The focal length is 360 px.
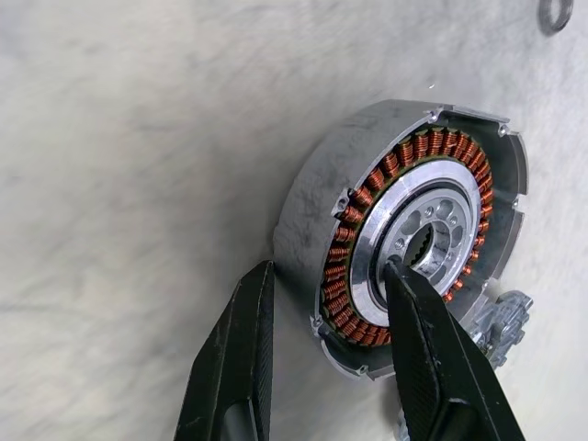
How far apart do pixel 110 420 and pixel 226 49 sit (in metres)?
0.10

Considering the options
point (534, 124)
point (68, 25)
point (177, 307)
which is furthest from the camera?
point (534, 124)

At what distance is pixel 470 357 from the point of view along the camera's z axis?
6.8 centimetres

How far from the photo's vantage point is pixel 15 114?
2.55 inches

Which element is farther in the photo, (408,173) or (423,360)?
(408,173)

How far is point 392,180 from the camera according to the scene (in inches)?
3.86

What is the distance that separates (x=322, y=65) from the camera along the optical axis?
97 millimetres

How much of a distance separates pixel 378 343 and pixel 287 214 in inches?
2.02

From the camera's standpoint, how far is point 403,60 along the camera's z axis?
0.370 ft

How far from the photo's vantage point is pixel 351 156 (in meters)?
0.09

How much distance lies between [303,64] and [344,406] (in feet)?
0.40

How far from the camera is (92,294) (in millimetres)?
82

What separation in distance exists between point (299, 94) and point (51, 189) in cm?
6.2

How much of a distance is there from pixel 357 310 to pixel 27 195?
0.289 ft

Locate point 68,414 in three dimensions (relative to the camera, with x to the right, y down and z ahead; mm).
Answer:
(-53, 47, 87)

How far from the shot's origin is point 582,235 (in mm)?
219

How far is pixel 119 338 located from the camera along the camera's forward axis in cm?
8.8

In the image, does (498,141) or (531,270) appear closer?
(498,141)

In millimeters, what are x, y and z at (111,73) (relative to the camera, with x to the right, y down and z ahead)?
(-35, -30, 72)

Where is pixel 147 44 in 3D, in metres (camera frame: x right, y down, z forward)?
(-0.029, -0.036, 0.074)

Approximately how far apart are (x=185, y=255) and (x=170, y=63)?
44 mm

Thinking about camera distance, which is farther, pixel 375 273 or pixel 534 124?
pixel 534 124

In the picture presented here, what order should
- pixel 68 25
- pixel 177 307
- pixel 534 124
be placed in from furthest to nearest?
1. pixel 534 124
2. pixel 177 307
3. pixel 68 25
